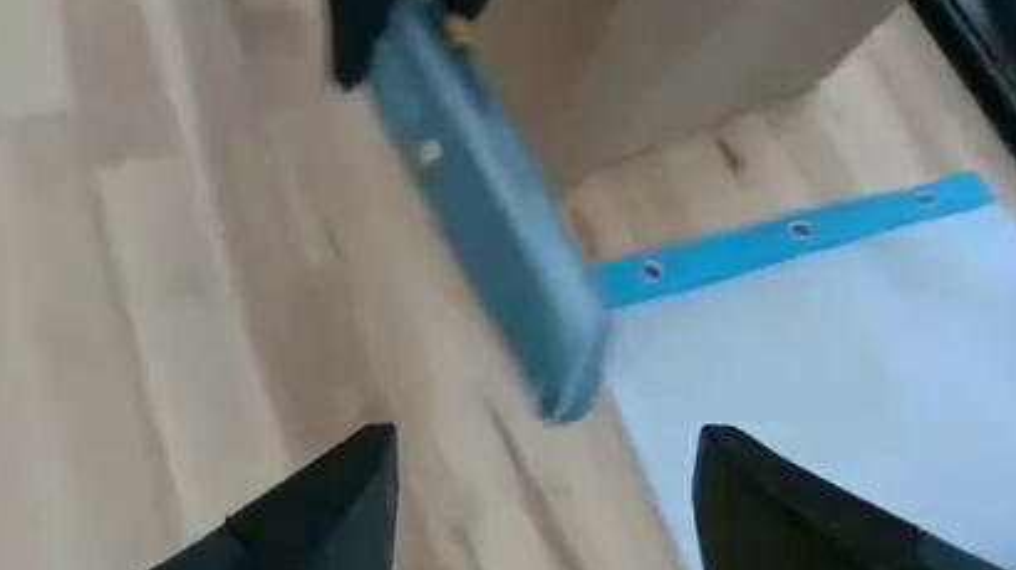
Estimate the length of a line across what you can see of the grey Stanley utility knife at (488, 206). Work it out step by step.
Real size ≈ 2.7 cm
Edge pixels: (443, 230), (542, 178)
Apparent size = sqrt((542 - 443)^2 + (230 - 178)^2) = 112 px
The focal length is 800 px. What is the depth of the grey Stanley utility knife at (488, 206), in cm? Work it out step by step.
Depth = focal length * real size / apparent size = 800 * 2.7 / 112 = 19.3 cm
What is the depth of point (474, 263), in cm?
18.9
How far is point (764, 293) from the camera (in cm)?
46.3
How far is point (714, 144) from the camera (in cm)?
50.2
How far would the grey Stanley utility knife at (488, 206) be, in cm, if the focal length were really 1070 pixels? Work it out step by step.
Depth = focal length * real size / apparent size = 1070 * 2.7 / 112 = 25.8 cm
